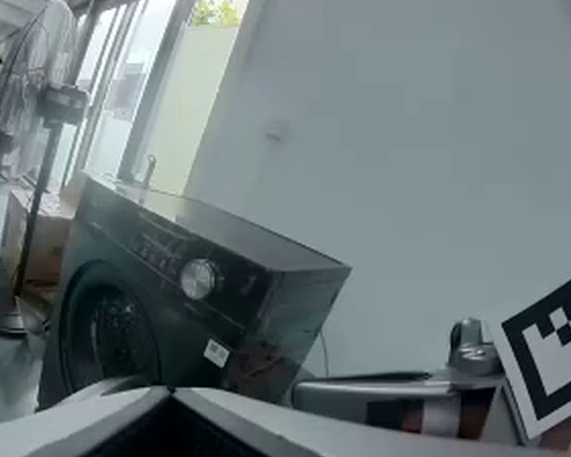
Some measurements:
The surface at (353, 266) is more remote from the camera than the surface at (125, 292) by 0.562 meters.
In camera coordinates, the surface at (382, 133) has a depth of 1.116 meters.
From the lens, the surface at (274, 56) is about 1.324 meters away.
